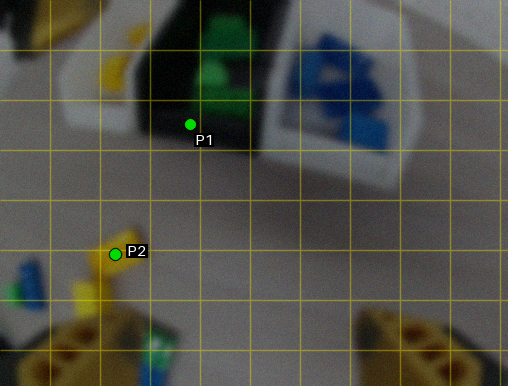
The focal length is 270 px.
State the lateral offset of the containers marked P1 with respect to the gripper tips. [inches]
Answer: 2.2 left
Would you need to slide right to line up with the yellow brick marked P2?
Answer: No
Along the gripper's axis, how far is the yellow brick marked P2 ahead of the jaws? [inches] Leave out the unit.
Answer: 4.7
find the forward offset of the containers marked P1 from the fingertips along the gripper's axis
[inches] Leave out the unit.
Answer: 6.5
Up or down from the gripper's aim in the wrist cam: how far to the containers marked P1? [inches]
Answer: 1.5 up
